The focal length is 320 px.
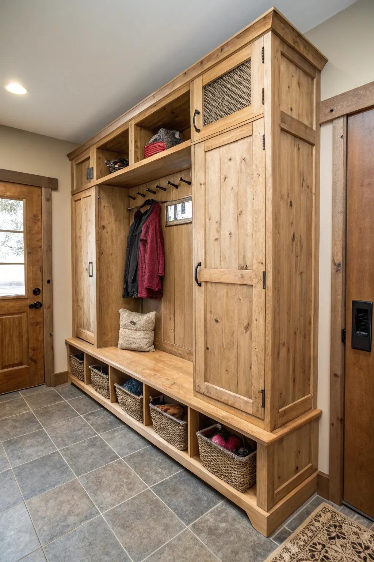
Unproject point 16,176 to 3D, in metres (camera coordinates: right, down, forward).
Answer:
(-1.79, -1.10, 3.36)

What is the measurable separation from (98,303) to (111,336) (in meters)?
0.38

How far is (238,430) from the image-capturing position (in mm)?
1716

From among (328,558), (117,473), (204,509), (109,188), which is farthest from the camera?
(109,188)

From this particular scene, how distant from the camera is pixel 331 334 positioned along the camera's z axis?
188 centimetres

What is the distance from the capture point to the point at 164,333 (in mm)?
3139

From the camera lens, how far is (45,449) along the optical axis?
2438mm

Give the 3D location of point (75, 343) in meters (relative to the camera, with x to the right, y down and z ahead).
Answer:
(-1.24, 0.70, 3.54)

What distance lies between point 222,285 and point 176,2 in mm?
1558

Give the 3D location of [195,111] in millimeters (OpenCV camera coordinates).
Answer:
(54, -1063, 2004)

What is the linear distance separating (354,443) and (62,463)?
193 centimetres

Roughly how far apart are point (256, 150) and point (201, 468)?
1.91m

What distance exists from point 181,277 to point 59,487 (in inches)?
69.6

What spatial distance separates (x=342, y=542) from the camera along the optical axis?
1591 millimetres

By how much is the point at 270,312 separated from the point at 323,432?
3.01 ft

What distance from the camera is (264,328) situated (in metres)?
1.65

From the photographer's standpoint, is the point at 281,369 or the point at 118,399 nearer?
the point at 281,369

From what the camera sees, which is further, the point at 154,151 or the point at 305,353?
the point at 154,151

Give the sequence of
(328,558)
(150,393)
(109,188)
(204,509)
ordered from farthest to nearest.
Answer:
1. (109,188)
2. (150,393)
3. (204,509)
4. (328,558)

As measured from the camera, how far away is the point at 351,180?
177cm

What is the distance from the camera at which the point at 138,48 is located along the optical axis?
2.10m

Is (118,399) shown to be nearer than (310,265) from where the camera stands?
No

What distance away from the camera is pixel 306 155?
1.84m
